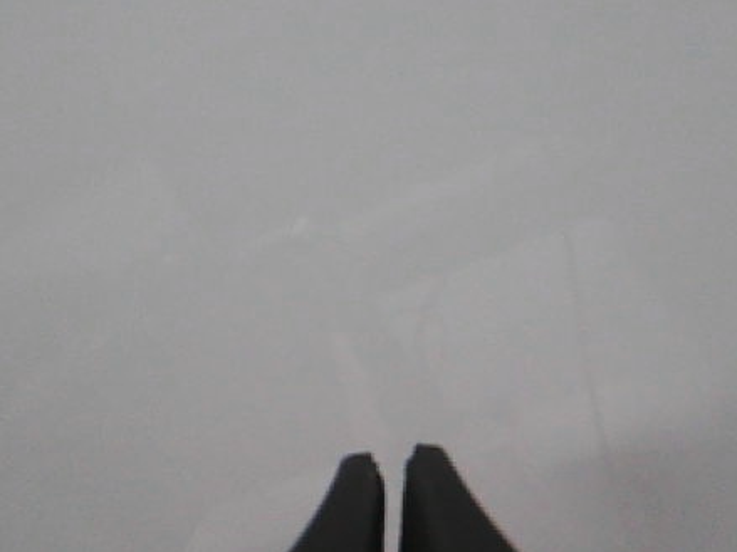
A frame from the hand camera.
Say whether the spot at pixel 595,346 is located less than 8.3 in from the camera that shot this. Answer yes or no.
No
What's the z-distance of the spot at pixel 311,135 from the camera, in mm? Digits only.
267
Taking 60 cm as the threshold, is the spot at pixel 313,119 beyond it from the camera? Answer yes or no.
No
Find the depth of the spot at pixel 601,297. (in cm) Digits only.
26.6
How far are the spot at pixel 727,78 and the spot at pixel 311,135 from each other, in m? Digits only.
0.126
